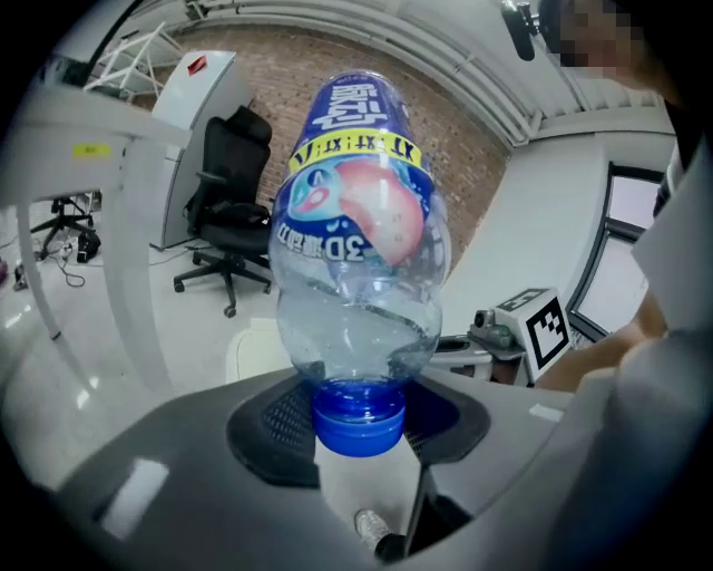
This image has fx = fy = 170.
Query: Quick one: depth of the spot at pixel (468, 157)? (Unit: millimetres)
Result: 1316 millimetres
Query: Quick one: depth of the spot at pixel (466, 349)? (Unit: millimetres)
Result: 147 millimetres
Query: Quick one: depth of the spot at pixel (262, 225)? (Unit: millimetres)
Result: 1026 millimetres
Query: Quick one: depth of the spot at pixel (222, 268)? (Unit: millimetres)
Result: 910 millimetres
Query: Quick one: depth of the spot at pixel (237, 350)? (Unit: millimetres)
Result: 306 millimetres
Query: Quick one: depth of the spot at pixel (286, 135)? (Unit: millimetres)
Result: 1122 millimetres
